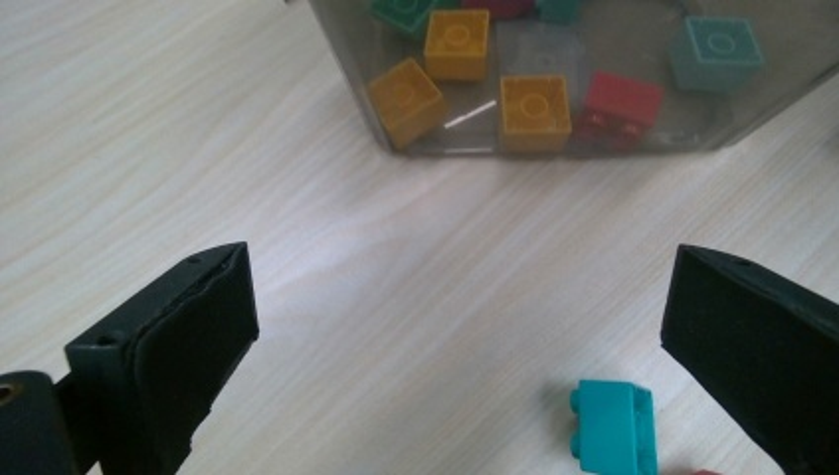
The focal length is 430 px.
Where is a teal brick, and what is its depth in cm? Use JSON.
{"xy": [715, 48], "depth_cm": 14.3}
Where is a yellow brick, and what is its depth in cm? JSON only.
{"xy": [406, 97], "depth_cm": 17.7}
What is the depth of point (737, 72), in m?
0.156
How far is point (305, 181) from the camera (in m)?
0.233
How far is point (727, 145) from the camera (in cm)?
21.5
